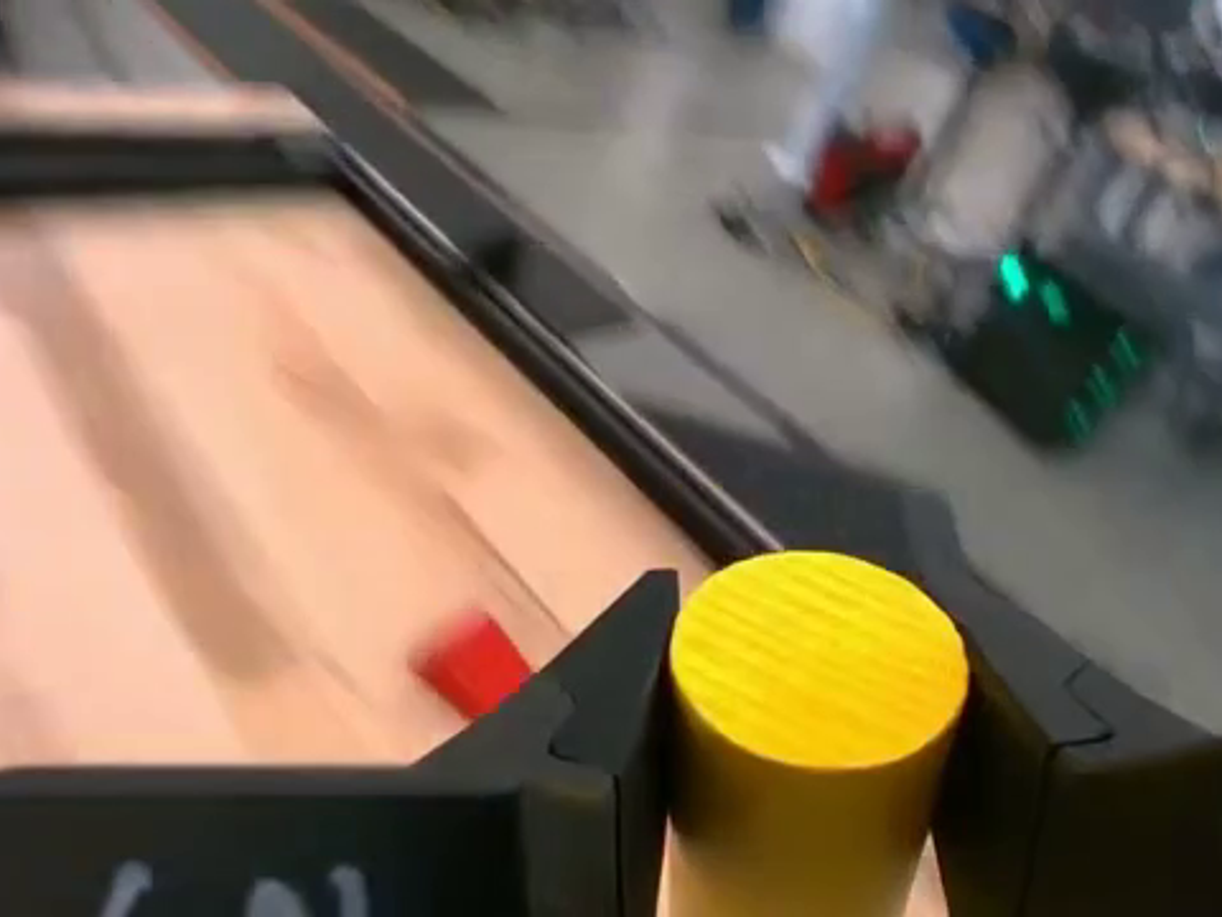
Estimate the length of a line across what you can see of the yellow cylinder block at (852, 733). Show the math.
Real span ≈ 2.5 cm
Opposite edges: (675, 733), (953, 733)
Span in pixels = 953 − 675 = 278 px
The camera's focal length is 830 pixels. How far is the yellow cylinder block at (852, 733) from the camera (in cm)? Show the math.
Distance = focal length × real span ÷ span in pixels = 830 × 2.5 ÷ 278 = 7.5 cm
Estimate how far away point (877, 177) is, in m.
3.60
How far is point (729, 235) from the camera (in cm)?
324.9
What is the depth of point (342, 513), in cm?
37.8
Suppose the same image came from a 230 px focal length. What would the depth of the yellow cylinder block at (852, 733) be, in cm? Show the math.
Distance = focal length × real span ÷ span in pixels = 230 × 2.5 ÷ 278 = 2.1 cm
